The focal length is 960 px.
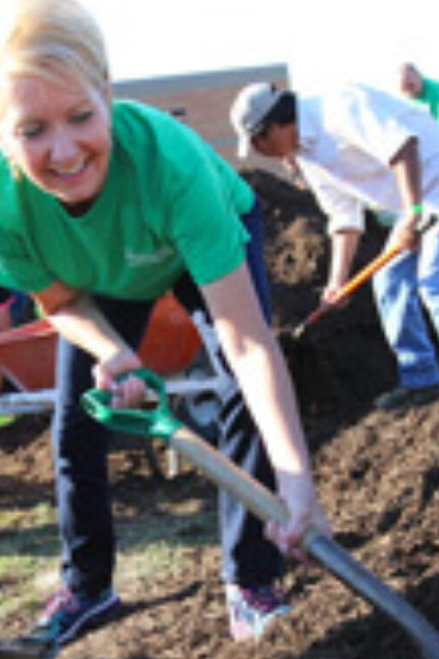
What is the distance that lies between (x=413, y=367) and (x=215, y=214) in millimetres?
3188

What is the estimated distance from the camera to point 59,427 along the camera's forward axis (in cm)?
277

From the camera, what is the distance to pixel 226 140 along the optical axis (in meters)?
19.1

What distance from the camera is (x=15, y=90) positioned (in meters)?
1.78

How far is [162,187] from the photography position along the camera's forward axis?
7.03 feet

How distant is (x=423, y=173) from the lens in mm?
4732

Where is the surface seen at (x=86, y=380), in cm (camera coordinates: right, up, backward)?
(-37, -14, -269)

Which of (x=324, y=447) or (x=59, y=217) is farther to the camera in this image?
(x=324, y=447)

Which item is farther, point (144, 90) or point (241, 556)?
point (144, 90)

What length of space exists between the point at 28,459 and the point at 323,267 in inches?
116

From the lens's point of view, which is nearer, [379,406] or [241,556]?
[241,556]

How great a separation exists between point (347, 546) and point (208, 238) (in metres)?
1.55

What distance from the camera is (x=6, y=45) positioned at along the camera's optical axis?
177 cm

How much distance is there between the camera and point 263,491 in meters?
2.01

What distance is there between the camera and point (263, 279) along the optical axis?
2607 millimetres

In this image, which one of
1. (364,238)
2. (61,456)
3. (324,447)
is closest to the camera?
(61,456)

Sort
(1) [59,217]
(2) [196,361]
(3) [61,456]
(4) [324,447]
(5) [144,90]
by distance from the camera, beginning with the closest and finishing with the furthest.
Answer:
(1) [59,217] → (3) [61,456] → (4) [324,447] → (2) [196,361] → (5) [144,90]

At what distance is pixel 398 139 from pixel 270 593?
99.7 inches

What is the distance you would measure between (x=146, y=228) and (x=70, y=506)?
37.5 inches

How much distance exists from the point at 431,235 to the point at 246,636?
275 centimetres

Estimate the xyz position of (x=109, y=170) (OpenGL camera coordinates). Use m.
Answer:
(-0.25, 0.36, -2.19)

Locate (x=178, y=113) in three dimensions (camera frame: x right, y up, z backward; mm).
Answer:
(-261, 1379, -6156)

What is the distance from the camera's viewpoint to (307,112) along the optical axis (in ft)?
14.9
